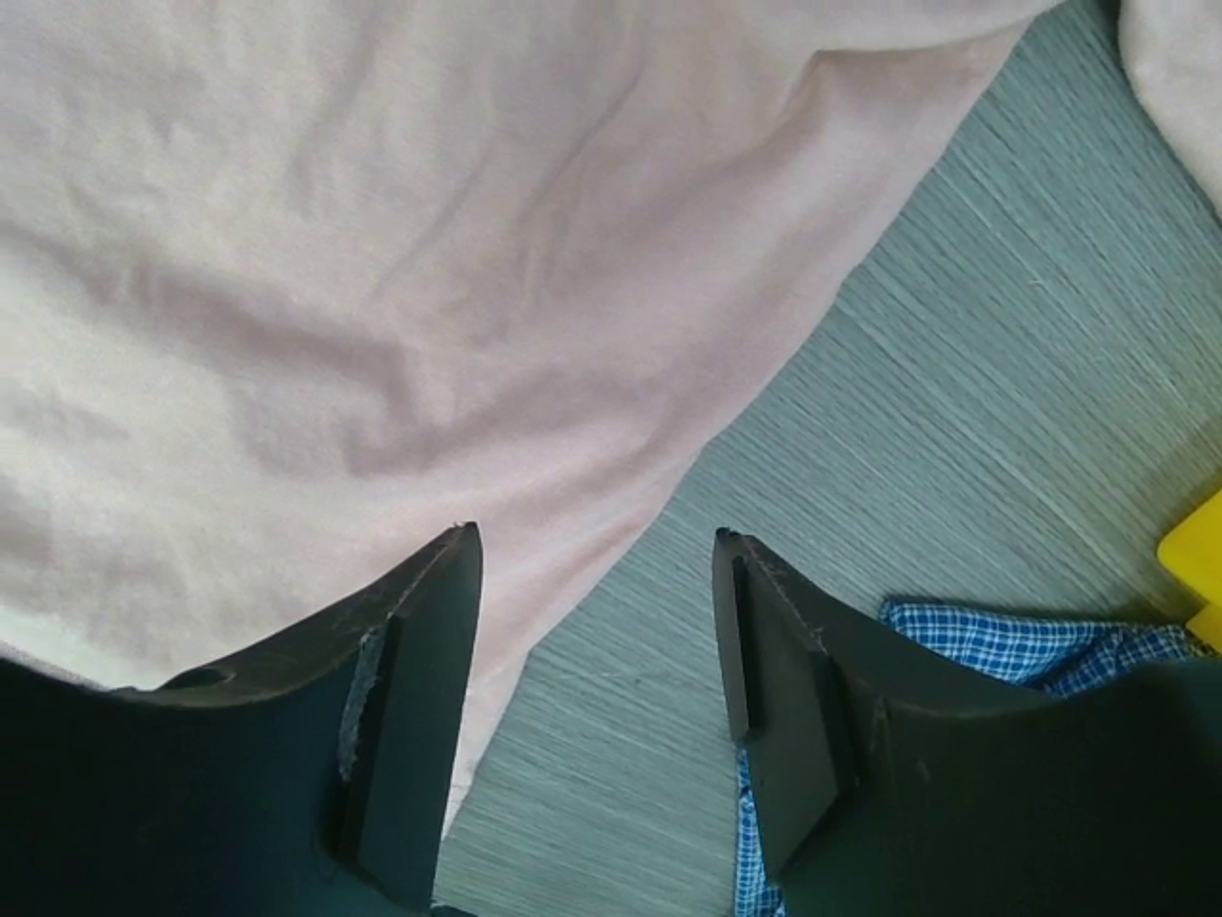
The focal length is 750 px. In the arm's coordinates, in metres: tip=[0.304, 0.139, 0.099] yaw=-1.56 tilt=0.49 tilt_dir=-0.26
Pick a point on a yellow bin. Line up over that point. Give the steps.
Yellow bin: pixel (1190, 553)
Where the gripper would land: (565, 408)
Error right in the image ~ 0.225 m
Error up in the image ~ -0.060 m
Image right, in the arm's axes = (cos(yaw), sin(yaw)) = (cos(-1.56), sin(-1.56)) = (0.011, -1.000)
Image up, in the arm's axes = (-sin(yaw), cos(yaw)) = (1.000, 0.011)
Move = error right * image right + error up * image up = 0.225 * (0.011, -1.000) + (-0.060) * (1.000, 0.011) = (-0.058, -0.226) m
Goal = tip + move = (0.304, 0.139) + (-0.058, -0.226) = (0.246, -0.087) m
Distance to move = sqrt((-0.058)**2 + (-0.226)**2) = 0.233 m
Already lined up (within 0.02 m)? 0.233 >= 0.02, so no
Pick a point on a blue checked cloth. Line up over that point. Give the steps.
Blue checked cloth: pixel (1058, 658)
Where the gripper would land: (565, 408)
Error right in the image ~ 0.191 m
Error up in the image ~ -0.109 m
Image right, in the arm's axes = (cos(yaw), sin(yaw)) = (cos(-1.56), sin(-1.56)) = (0.011, -1.000)
Image up, in the arm's axes = (-sin(yaw), cos(yaw)) = (1.000, 0.011)
Move = error right * image right + error up * image up = 0.191 * (0.011, -1.000) + (-0.109) * (1.000, 0.011) = (-0.107, -0.192) m
Goal = tip + move = (0.304, 0.139) + (-0.107, -0.192) = (0.197, -0.053) m
Distance to move = sqrt((-0.107)**2 + (-0.192)**2) = 0.220 m
Already lined up (within 0.02 m)? 0.220 >= 0.02, so no
